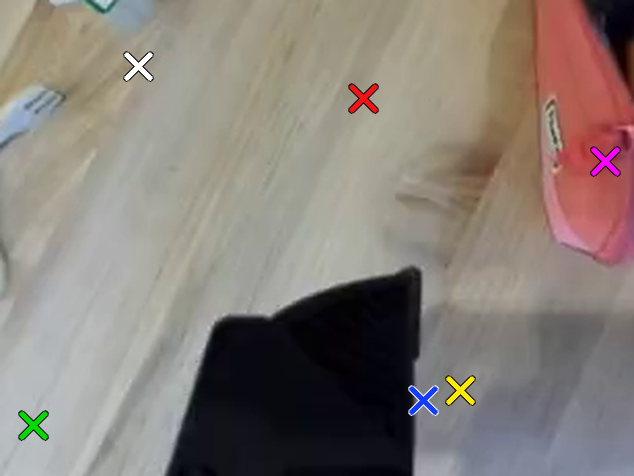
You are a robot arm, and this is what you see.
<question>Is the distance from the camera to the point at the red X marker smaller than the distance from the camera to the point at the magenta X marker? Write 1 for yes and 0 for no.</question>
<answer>0</answer>
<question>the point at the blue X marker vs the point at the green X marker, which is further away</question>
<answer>the point at the green X marker</answer>
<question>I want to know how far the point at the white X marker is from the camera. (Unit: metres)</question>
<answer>0.491 metres</answer>
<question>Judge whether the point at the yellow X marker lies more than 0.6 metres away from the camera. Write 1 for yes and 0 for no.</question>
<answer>0</answer>
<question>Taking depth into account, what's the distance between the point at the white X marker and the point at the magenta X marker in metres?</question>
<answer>0.302 metres</answer>
